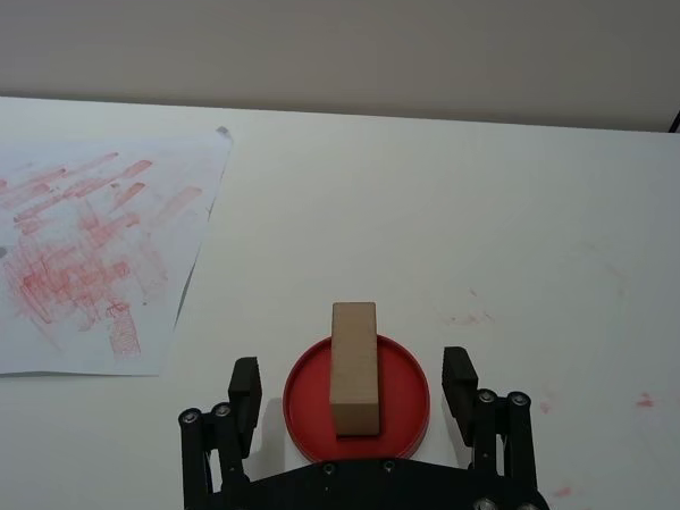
Which lies at the greater depth: pixel [231, 264] or pixel [557, 481]? Reply in plain English.
It's pixel [231, 264].

Between pixel [572, 494] and pixel [544, 326], what's closest to the camera? Reply in plain English.
Pixel [572, 494] is closer.

what is distance of pixel [279, 409] to the camera
Reply in plain English.
Pixel [279, 409] sits about 21.1 cm away.

How far is pixel [327, 425] from where the picture was taken? Reply in plain English.
Depth: 19.4 cm.

Checking: how far is pixel [21, 469] from my camera right now? Reply in plain English.
It's about 20.0 cm away.

What is the Euclidean distance between pixel [21, 469] and pixel [557, 481]? Reply in plain English.
They're about 23.5 cm apart.

